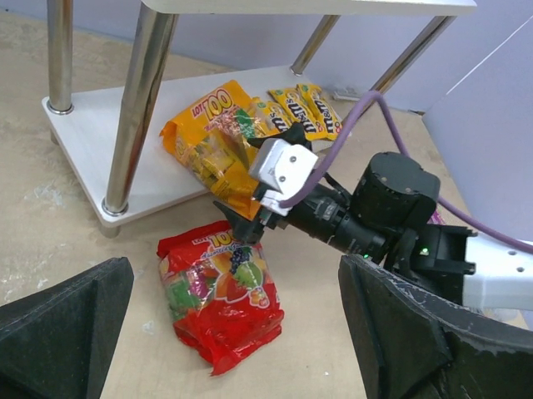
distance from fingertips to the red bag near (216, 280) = 27.9 cm
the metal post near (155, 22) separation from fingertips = 17.0 cm
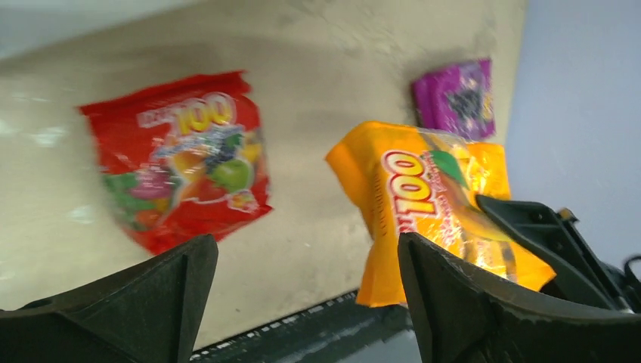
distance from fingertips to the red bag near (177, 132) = 15.4 cm
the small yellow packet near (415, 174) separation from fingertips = 10.7 cm
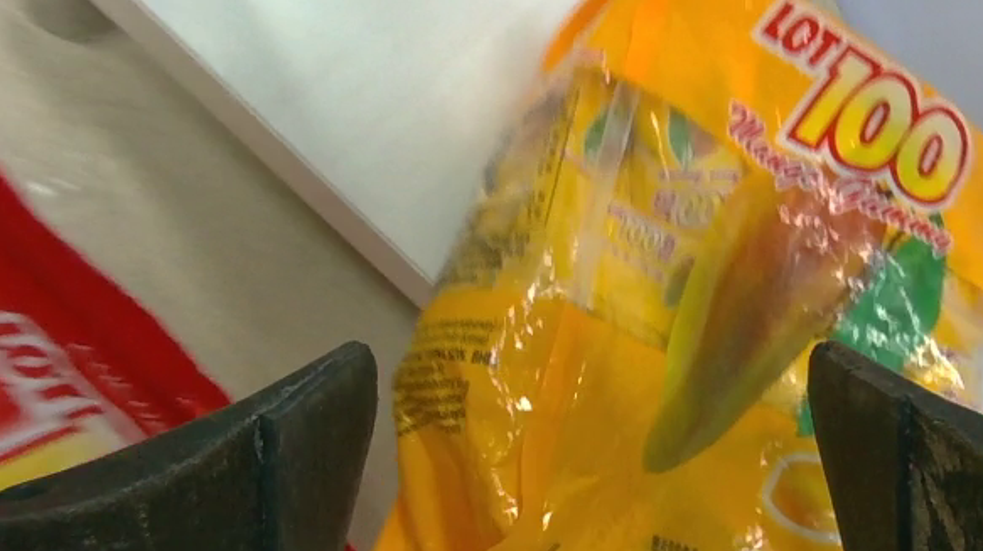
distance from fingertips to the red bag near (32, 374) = 9.8 cm
